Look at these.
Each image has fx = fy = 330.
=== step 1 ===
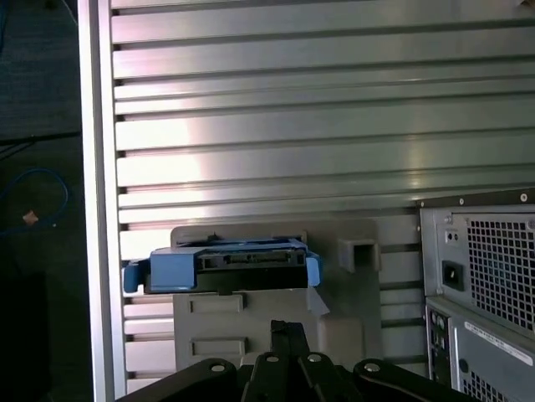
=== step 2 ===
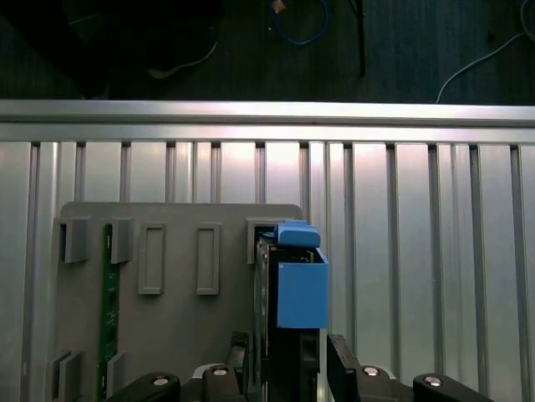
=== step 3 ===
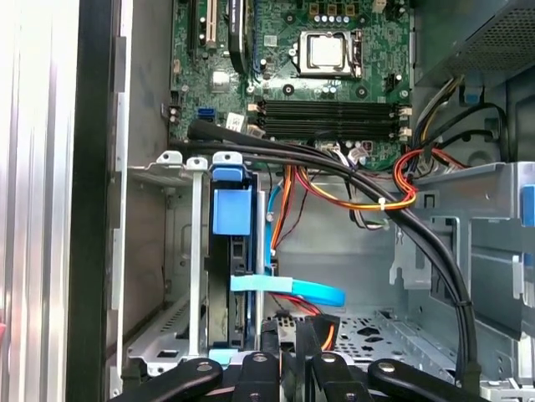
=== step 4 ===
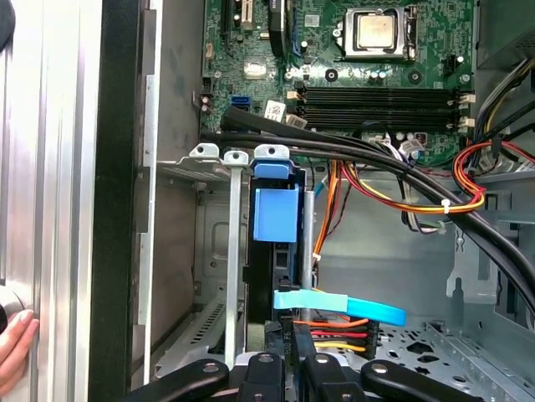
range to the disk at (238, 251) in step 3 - 7.9 inches.
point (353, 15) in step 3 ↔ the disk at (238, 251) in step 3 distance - 11.2 inches.
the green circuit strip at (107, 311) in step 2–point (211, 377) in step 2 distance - 6.8 inches.
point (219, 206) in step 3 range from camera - 7.7 inches.
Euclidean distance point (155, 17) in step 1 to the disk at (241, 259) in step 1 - 12.1 inches.
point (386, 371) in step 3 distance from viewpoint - 4.2 inches.
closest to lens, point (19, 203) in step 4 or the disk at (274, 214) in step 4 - The disk at (274, 214) in step 4.
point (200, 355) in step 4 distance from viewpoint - 7.8 inches.
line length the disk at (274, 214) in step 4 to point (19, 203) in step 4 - 12.4 inches.
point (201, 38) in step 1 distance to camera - 14.3 inches.
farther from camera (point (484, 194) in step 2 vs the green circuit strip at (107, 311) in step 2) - Point (484, 194) in step 2.
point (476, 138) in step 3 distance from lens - 13.8 inches.
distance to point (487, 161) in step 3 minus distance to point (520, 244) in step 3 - 6.4 inches.
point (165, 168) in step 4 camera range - 7.6 inches.
